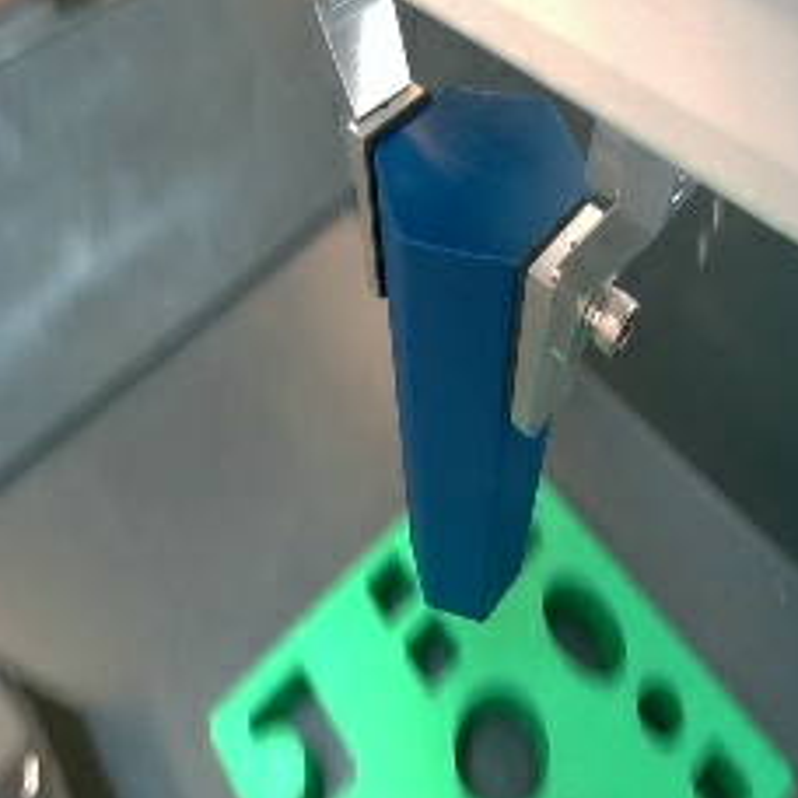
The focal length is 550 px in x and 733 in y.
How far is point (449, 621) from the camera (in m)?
0.329
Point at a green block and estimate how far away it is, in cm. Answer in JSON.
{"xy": [642, 768], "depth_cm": 29.5}
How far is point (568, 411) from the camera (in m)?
0.452
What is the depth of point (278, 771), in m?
0.299
